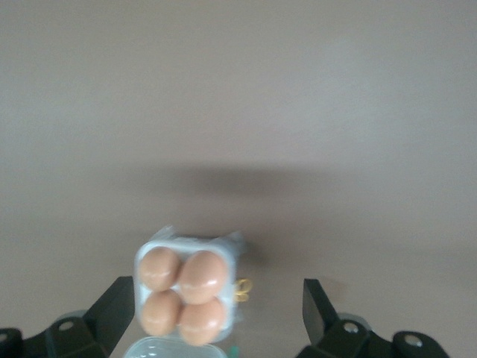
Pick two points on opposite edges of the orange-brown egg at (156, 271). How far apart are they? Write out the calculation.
True size ≈ 4.0 cm
Edge pixels: (147, 286), (171, 250)
Size in pixels = √((171 - 147)² + (286 - 250)²) = 43 px
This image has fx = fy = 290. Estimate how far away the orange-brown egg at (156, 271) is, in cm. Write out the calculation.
Distance = focal length · true size / size in pixels = 290 · 4.0 / 43 = 27.0 cm
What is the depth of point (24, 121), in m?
0.343
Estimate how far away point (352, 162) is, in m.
0.284
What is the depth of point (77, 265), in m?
0.354
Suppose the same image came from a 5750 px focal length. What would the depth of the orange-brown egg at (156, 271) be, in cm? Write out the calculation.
Distance = focal length · true size / size in pixels = 5750 · 4.0 / 43 = 534.9 cm
